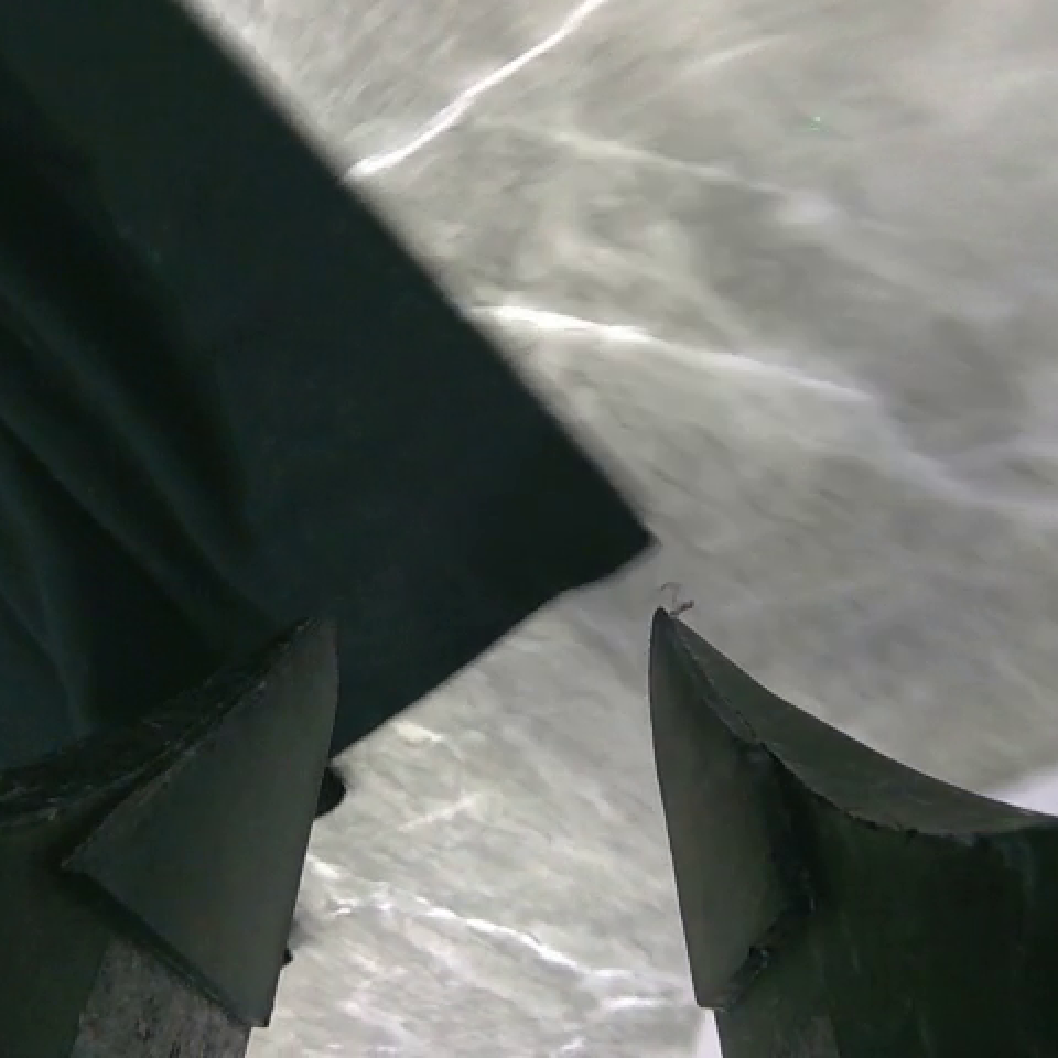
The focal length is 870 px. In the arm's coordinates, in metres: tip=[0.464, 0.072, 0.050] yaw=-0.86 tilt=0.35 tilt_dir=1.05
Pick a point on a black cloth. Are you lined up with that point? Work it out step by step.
Black cloth: at (142, 408)
Going straight down, the gripper lands at: (516, 525)
Gap right in the picture ≈ -0.077 m
Gap up in the picture ≈ 0.023 m
Picture right, in the arm's axes = (cos(yaw), sin(yaw)) = (cos(-0.86), sin(-0.86)) = (0.652, -0.758)
Picture up, in the arm's axes = (-sin(yaw), cos(yaw)) = (0.758, 0.652)
Move = gap right × picture right + gap up × picture up = -0.077 × (0.652, -0.758) + 0.023 × (0.758, 0.652) = (-0.033, 0.073) m
Target = tip + move = (0.464, 0.072) + (-0.033, 0.073) = (0.431, 0.145) m
Length of the move = √((-0.033)² + 0.073²) = 0.080 m
Lined up (within 0.02 m)? 0.080 ≥ 0.02, so no
